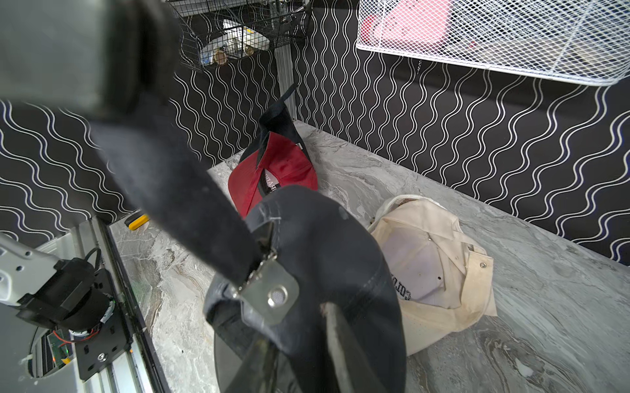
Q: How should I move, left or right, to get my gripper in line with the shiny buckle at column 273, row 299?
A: Left, as far as I can tell.
